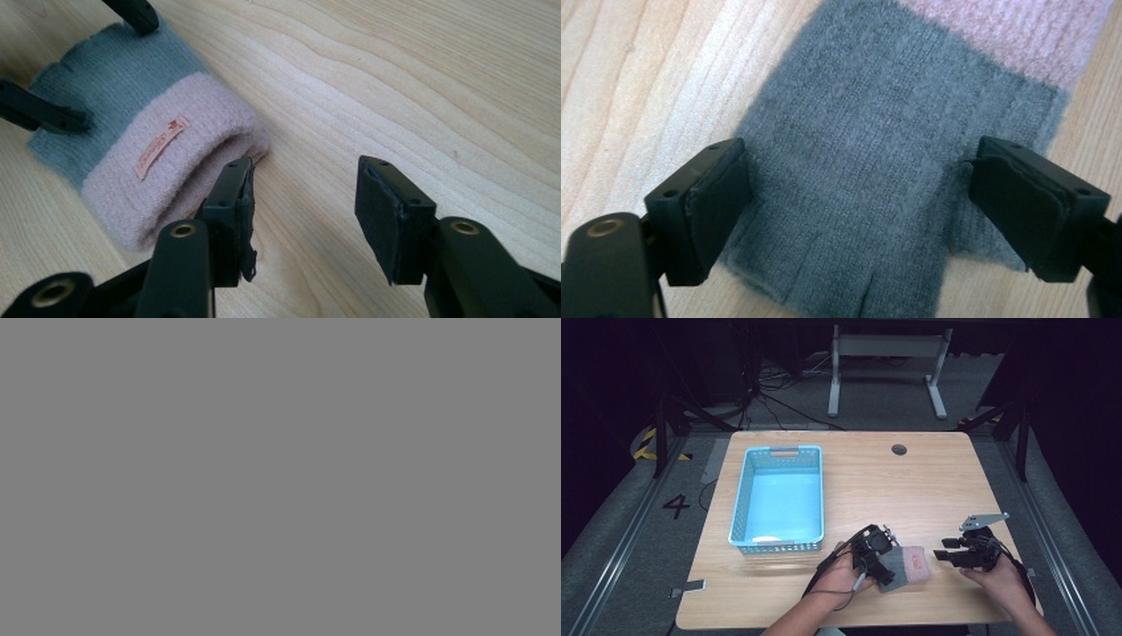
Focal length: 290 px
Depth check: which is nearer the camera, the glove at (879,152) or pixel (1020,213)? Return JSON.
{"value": "pixel (1020,213)"}
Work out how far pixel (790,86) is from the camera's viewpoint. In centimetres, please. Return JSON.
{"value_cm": 10.4}
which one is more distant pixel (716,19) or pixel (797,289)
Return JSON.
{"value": "pixel (716,19)"}
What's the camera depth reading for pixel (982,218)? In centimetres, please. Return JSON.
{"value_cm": 10.1}
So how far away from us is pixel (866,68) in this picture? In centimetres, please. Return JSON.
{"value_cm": 10.5}
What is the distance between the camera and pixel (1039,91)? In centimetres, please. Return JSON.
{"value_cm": 11.0}
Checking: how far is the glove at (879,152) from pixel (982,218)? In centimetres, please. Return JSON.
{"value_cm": 4.3}
